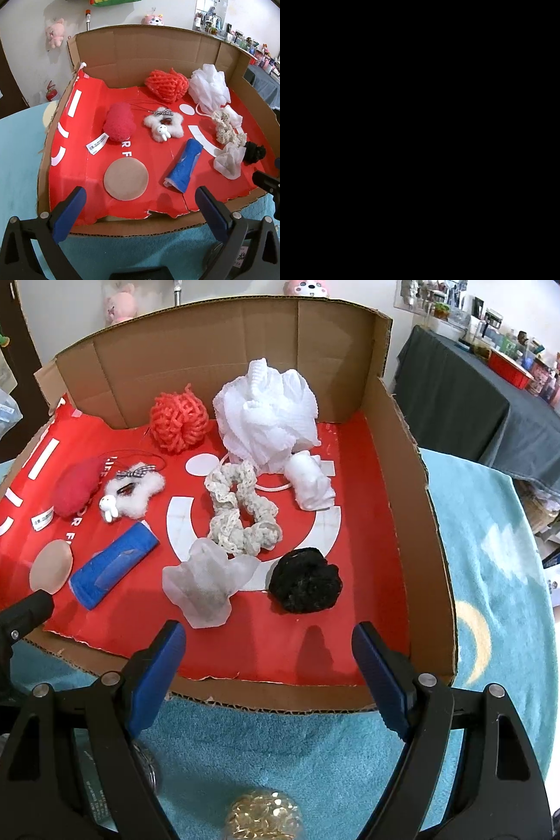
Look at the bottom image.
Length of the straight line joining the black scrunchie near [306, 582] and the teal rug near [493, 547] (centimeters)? 20.2
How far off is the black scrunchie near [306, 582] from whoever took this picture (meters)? 0.141
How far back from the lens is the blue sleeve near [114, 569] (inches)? 6.3
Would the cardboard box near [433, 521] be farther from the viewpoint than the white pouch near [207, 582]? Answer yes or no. No
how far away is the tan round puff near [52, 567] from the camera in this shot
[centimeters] 16.8
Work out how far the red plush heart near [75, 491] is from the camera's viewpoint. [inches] 7.3
